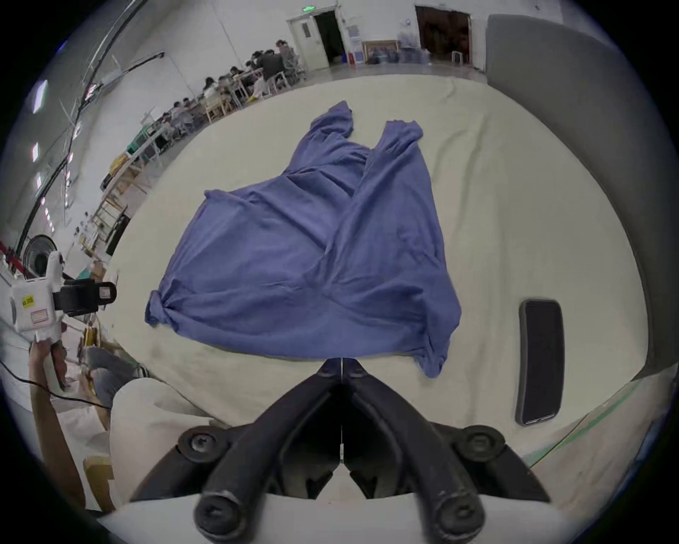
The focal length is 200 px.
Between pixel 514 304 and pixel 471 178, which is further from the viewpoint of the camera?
pixel 471 178

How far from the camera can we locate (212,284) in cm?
28.1

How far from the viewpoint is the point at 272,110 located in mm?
694

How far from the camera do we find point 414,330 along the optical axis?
0.199m

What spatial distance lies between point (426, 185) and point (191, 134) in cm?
674.1

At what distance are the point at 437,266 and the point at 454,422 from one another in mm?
177

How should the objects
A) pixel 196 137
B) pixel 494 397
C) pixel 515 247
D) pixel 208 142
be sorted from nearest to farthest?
pixel 494 397
pixel 515 247
pixel 208 142
pixel 196 137

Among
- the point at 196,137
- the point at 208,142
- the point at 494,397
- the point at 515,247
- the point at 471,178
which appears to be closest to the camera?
the point at 494,397

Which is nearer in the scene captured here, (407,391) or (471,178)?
(407,391)

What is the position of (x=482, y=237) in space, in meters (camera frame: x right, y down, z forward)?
(0.194, -0.047, 0.225)

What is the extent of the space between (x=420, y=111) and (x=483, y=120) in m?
0.188

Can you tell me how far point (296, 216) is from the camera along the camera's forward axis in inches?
11.60

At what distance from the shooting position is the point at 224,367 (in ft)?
0.733

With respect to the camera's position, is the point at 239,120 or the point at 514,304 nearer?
the point at 514,304

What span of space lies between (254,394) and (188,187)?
679 mm

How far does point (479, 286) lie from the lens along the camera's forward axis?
20.1cm

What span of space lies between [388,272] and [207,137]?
1287 millimetres

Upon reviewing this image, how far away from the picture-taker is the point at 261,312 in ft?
0.792

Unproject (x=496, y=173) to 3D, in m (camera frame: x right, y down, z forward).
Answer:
(0.291, -0.182, 0.268)

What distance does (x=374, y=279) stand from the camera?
8.83 inches

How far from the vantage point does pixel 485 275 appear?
0.205 metres

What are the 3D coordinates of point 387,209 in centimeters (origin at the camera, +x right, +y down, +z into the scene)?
(6.7, -8.7, 26.4)
